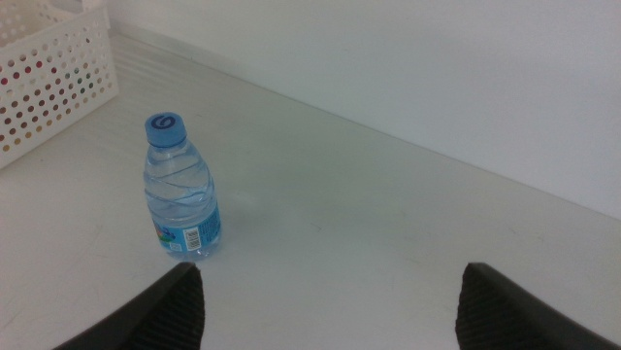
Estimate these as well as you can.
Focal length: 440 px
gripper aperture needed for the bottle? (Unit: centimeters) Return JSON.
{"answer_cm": 6.2}

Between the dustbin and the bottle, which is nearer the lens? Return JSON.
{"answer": "bottle"}

